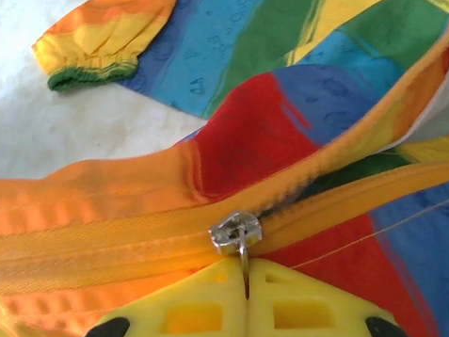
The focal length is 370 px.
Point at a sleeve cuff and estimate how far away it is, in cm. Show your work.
Location: (92, 64)
Opposite edges: (45, 73), (176, 0)
Size in the image = √((176 − 45)² + (73 − 0)²) = 150 px
Physical size ≈ 13.3 cm
Depth = focal length × physical size ÷ size in the image = 370 × 13.3 ÷ 150 = 32.8 cm
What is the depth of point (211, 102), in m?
0.287
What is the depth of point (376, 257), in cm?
19.3
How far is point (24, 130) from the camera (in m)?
0.331
